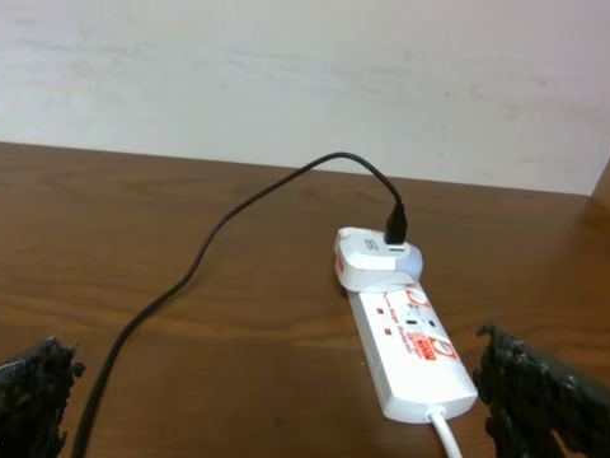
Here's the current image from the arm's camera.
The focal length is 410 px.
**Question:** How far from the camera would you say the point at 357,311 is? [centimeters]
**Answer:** 35.5cm.

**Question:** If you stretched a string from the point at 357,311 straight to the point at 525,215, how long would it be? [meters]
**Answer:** 0.365m.

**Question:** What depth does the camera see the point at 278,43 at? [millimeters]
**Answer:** 540mm.

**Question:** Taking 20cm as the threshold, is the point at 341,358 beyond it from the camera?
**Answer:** Yep.

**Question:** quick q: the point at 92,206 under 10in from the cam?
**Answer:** Nope.

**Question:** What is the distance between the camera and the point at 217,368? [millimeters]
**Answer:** 292mm.

